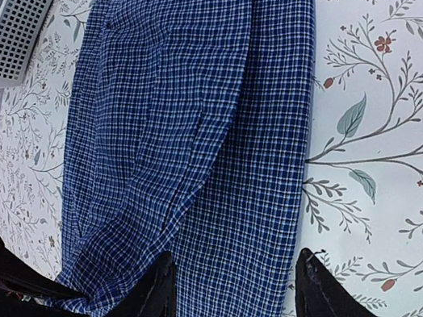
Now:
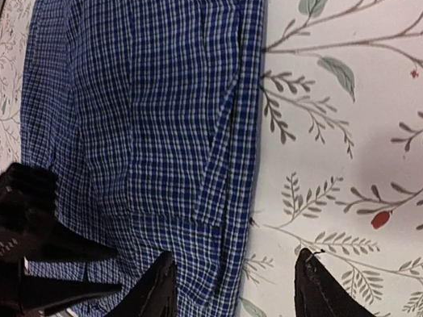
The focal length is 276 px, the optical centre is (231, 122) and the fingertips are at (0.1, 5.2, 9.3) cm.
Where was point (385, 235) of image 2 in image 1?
[391, 295]
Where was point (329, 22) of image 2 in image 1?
[360, 141]
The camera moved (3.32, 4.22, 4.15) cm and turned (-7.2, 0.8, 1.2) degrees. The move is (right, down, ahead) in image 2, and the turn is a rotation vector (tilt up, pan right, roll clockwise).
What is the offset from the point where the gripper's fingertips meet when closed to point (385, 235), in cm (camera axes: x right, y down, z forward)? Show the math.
Same point in image 1: (391, 295)
Lens distortion: too large to triangulate
Estimated depth ~ 11.8 cm
Right of the camera ~ 7.9 cm
Down from the camera ~ 5.8 cm
From the fingertips = (right, down, depth) - fingertips = (7.9, 5.8, 11.8) - (0.1, 5.2, 9.3) = (7.8, 0.6, 2.5) cm
Between the fingers? no
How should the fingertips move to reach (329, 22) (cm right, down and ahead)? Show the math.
Same point in image 1: (360, 141)
Lens distortion: too large to triangulate
Estimated depth ~ 13.2 cm
Right of the camera ~ 5.2 cm
Down from the camera ~ -5.2 cm
From the fingertips = (right, down, depth) - fingertips = (5.2, -5.2, 13.2) - (0.1, 5.2, 9.3) = (5.1, -10.4, 3.9) cm
Between the fingers? no
